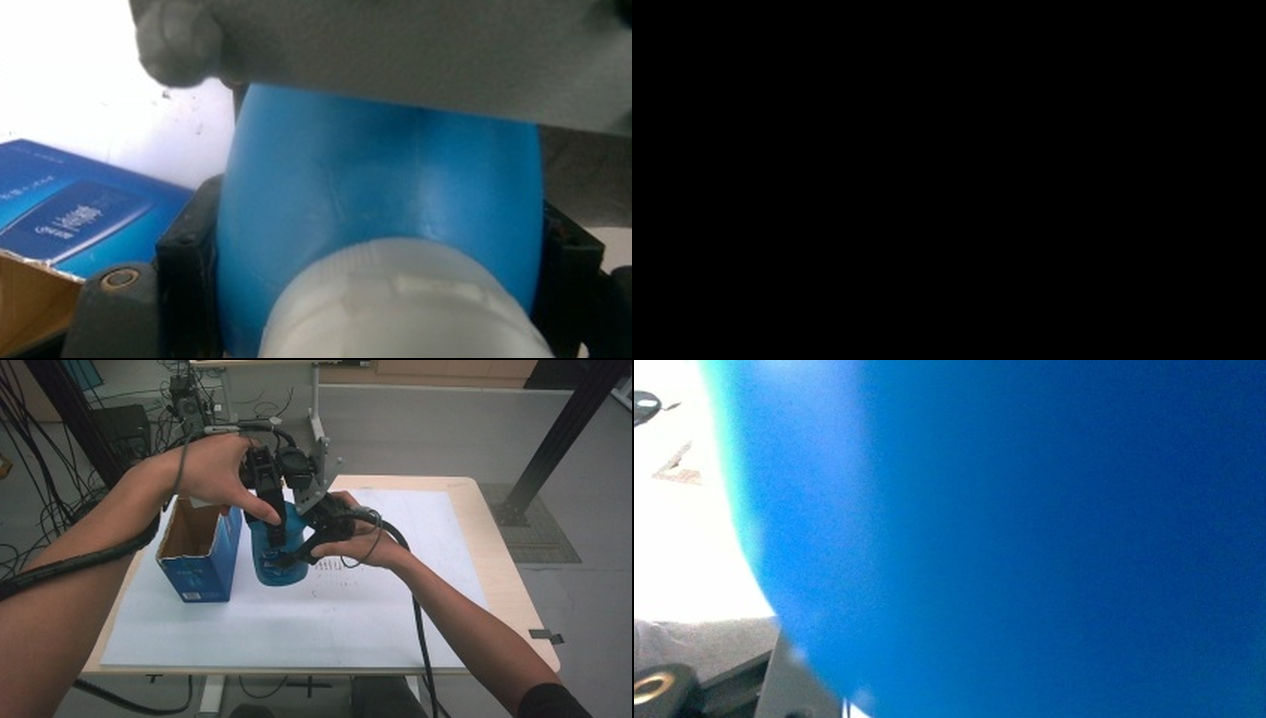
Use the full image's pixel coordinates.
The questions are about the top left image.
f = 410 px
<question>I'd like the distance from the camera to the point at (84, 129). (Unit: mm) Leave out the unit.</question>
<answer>370</answer>
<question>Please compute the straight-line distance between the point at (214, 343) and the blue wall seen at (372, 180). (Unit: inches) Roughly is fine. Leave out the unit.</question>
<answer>2</answer>
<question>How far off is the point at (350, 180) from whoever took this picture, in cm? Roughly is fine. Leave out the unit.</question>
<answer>7</answer>
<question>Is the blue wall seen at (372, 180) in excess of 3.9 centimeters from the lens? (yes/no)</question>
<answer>yes</answer>
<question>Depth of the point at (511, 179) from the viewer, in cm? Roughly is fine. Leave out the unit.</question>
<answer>7</answer>
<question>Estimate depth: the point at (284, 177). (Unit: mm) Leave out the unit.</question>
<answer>72</answer>
